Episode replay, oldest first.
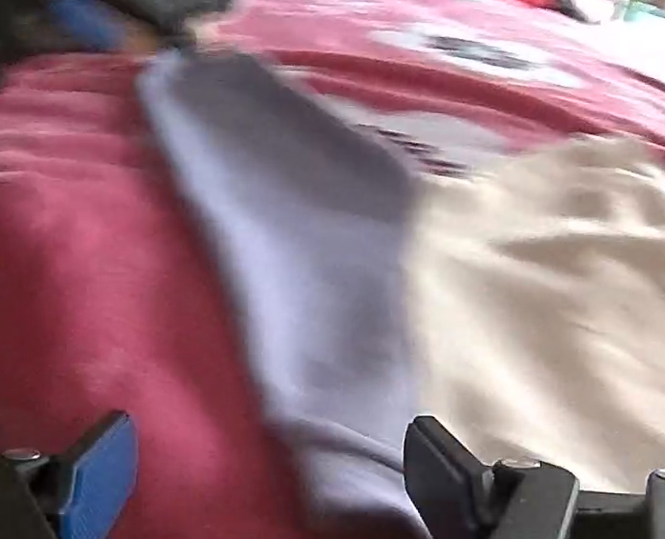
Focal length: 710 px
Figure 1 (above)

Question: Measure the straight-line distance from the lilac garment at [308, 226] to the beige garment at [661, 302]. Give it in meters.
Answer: 0.190 m

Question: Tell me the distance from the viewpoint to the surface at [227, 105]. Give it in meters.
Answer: 0.464 m

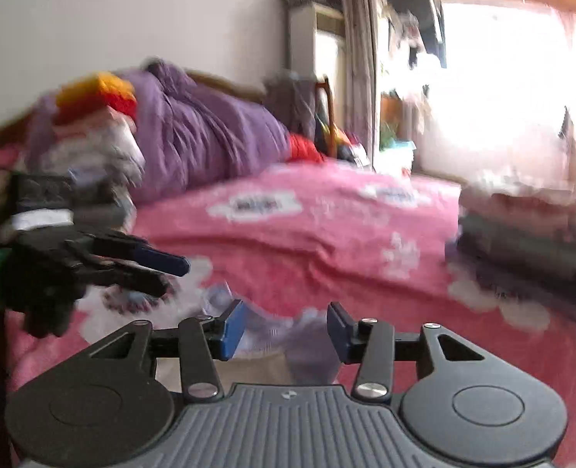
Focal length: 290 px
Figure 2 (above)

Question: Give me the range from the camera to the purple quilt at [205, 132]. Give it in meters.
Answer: 0.886 m

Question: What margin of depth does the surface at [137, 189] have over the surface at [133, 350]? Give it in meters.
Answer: 0.651 m

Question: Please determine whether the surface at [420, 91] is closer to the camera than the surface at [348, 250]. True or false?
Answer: false

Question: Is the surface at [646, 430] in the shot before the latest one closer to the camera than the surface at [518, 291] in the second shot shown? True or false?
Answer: true

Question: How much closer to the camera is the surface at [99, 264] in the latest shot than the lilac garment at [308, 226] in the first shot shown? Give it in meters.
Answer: 0.173 m

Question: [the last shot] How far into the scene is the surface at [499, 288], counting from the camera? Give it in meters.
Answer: 0.358 m

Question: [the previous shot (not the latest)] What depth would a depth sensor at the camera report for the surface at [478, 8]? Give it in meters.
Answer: 1.112 m

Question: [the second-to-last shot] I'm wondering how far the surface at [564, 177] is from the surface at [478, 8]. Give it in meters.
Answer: 0.757 m

